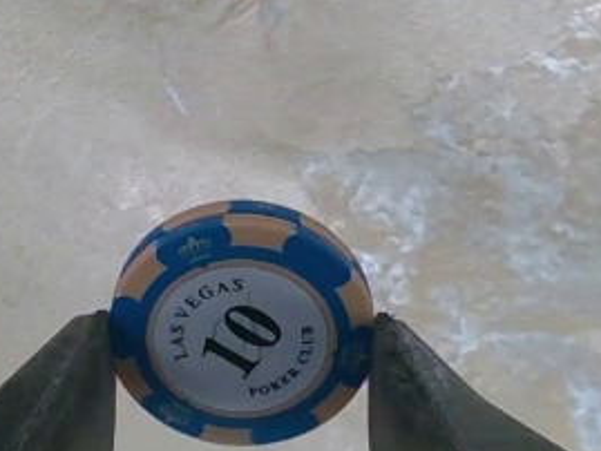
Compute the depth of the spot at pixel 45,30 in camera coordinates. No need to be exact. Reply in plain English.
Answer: Approximately 185 millimetres.
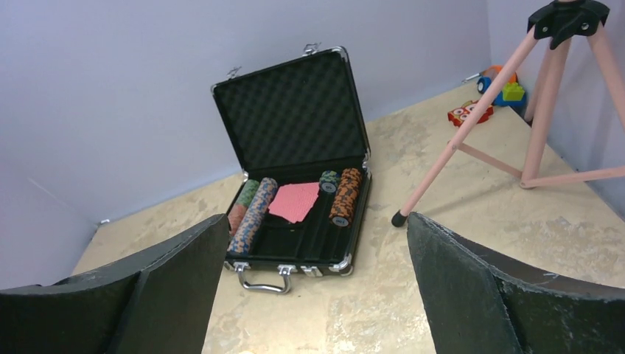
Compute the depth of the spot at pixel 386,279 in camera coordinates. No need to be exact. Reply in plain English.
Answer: Approximately 459 millimetres.
